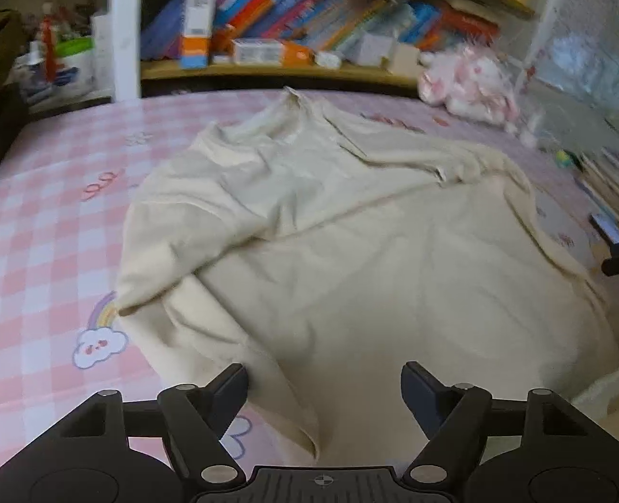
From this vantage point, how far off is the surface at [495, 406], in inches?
3.4 inches

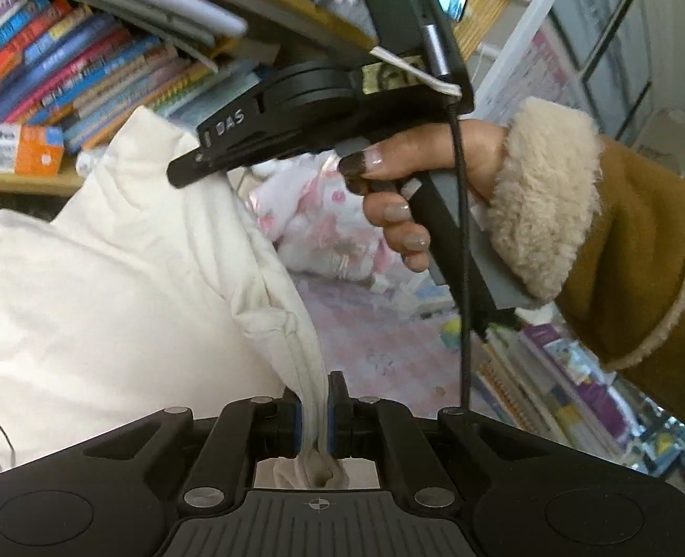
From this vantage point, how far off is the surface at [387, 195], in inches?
7.5 inches

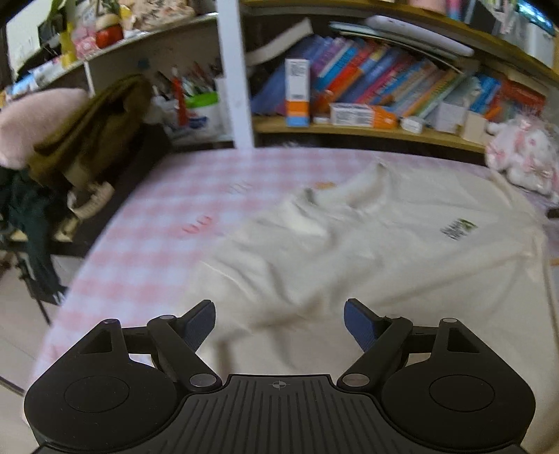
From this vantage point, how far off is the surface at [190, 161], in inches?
19.8 inches

